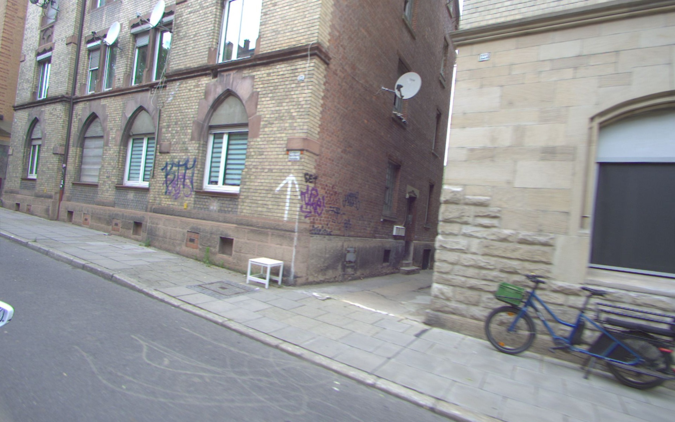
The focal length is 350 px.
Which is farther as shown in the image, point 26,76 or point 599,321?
point 26,76

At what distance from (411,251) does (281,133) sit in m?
8.09

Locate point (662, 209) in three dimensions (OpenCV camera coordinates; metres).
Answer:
(4.18, -0.13, 4.49)

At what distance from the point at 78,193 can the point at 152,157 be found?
429 centimetres

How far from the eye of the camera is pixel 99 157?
12687 millimetres

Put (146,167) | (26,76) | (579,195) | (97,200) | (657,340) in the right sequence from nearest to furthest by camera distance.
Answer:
(657,340)
(579,195)
(146,167)
(97,200)
(26,76)

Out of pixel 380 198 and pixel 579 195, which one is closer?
pixel 579 195

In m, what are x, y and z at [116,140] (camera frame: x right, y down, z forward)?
(-7.56, -2.62, 11.79)

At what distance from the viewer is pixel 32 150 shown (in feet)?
50.1

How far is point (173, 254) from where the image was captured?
364 inches

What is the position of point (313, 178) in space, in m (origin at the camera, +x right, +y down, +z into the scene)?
(-0.58, -0.90, 7.71)

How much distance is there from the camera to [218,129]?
912 cm

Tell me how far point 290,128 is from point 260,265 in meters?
2.93

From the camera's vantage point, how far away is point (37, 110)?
14637 mm

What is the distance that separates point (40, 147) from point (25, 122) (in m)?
2.29

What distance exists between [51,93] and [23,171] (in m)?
3.73

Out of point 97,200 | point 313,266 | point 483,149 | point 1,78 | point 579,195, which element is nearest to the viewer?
point 579,195

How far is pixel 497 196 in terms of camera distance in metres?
5.37

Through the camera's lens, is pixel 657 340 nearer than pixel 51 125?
Yes

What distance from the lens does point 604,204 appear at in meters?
4.83

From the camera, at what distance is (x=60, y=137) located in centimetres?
1344

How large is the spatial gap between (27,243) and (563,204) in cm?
1119

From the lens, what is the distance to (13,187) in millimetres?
15563
